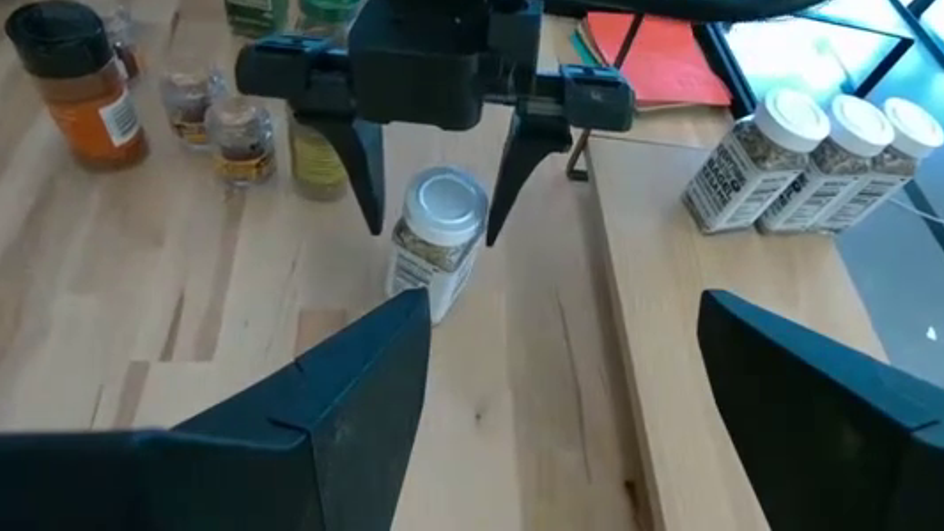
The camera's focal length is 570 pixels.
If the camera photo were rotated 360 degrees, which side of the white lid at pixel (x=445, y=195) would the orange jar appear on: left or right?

left

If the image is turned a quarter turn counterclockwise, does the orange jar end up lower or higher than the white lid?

lower

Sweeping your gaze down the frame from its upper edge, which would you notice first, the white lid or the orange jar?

the orange jar

